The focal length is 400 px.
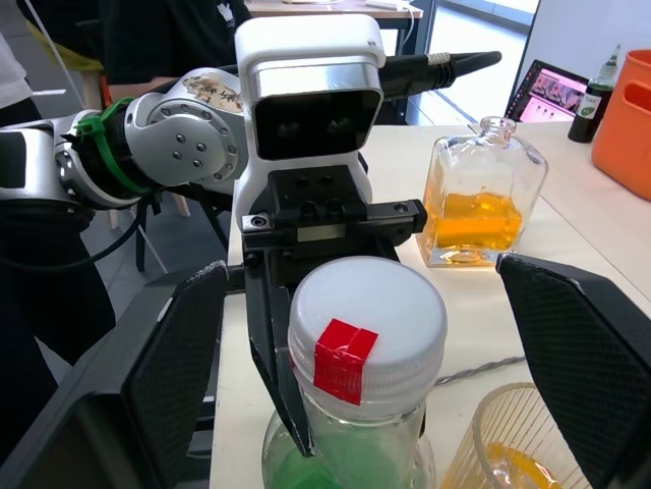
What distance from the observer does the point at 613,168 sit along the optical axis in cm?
55.4

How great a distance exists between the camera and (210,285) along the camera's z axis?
9.1cm

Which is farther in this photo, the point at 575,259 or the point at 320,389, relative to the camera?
the point at 575,259

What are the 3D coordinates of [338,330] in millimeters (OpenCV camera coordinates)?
(2, 18, 81)

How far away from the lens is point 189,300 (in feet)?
0.256

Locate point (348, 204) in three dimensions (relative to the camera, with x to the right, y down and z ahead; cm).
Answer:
(0.8, -1.4, 15.5)

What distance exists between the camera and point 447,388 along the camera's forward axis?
291mm

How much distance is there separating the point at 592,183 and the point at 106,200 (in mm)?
589

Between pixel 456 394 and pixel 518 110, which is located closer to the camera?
pixel 456 394

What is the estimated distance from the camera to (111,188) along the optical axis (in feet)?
0.870

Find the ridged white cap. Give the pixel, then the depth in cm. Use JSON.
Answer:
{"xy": [366, 331], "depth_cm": 8.1}

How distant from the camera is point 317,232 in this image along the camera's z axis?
0.511 ft

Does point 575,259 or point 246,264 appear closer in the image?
point 246,264

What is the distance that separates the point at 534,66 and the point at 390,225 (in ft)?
3.692

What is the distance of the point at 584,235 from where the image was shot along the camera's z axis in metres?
0.457

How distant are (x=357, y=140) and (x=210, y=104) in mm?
117

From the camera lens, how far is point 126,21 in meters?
0.839

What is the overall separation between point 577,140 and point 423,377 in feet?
2.389
